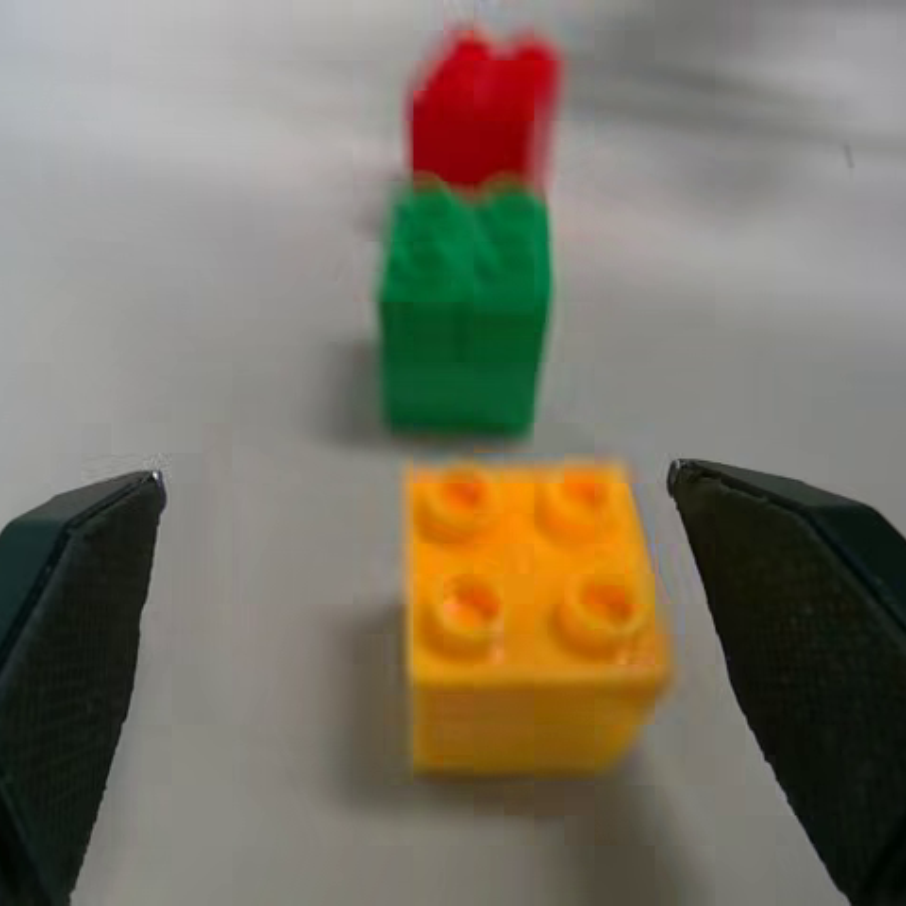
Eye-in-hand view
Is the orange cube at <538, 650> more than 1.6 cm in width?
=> yes
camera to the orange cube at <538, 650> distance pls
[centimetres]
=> 8.7 cm
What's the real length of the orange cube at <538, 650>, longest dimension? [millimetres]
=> 42 mm
